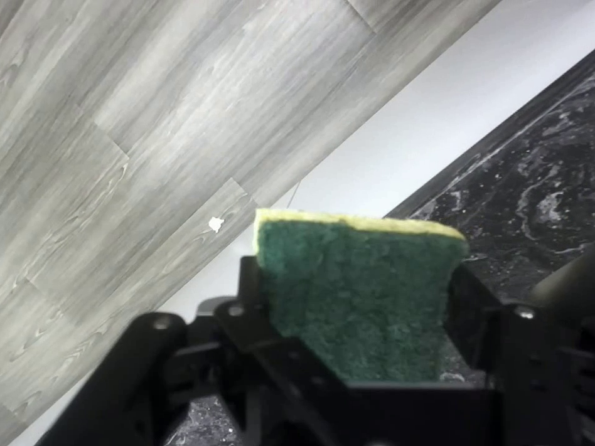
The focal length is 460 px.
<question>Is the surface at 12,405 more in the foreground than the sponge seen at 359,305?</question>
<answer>Nope</answer>
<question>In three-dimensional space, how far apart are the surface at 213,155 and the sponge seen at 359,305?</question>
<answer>Roughly 3.8 ft</answer>
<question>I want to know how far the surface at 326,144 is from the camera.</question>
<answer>Roughly 4.0 ft</answer>
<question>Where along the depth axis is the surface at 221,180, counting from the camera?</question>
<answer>Roughly 4.3 ft</answer>
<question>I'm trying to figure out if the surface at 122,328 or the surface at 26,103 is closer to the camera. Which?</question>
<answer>The surface at 26,103</answer>
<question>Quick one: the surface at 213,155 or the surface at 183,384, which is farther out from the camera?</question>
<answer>The surface at 213,155</answer>
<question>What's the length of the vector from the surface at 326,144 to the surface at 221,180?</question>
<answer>Roughly 1.0 ft</answer>
